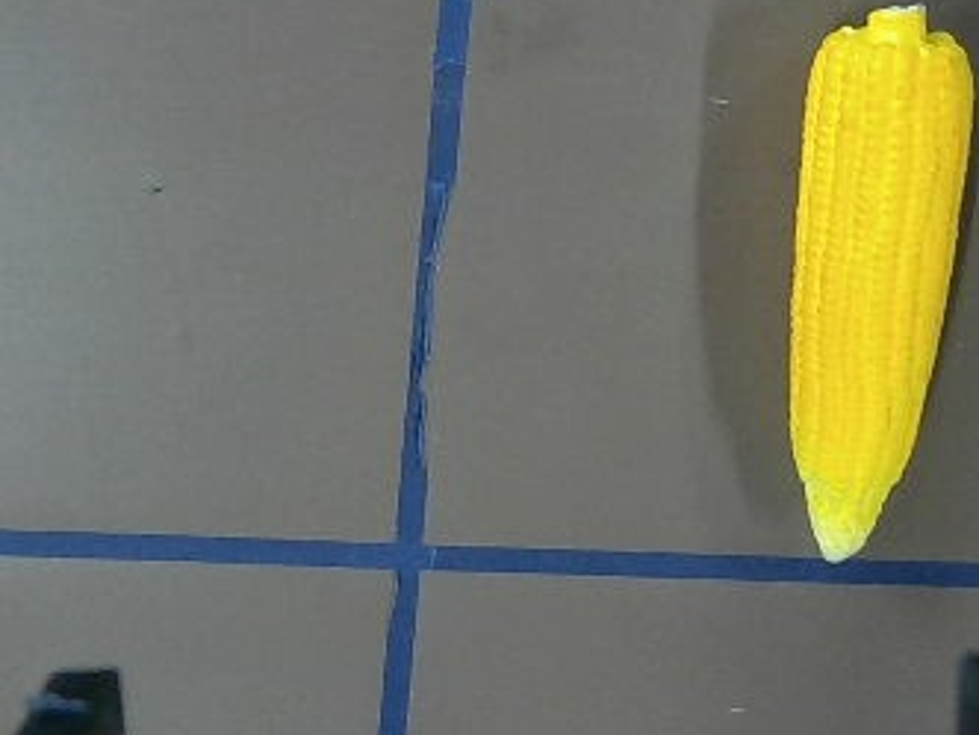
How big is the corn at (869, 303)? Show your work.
Physical span: about 18.6 cm
Edges: (845, 555), (899, 8)
Span in pixels = sqrt((899 - 845)^2 + (555 - 8)^2) = 550 px
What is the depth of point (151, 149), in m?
0.45
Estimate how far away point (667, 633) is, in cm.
50.6
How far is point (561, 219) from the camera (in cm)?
46.2
